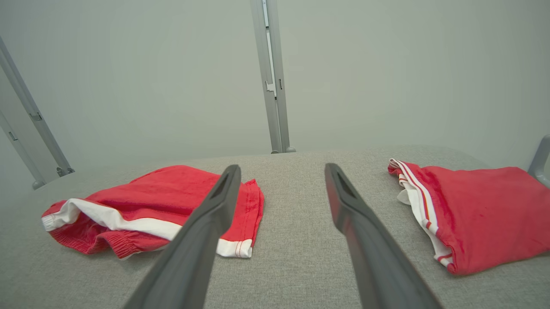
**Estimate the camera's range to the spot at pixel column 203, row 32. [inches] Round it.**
27

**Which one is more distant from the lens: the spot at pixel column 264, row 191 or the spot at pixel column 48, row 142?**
spot at pixel column 48, row 142

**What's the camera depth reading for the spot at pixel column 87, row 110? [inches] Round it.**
33

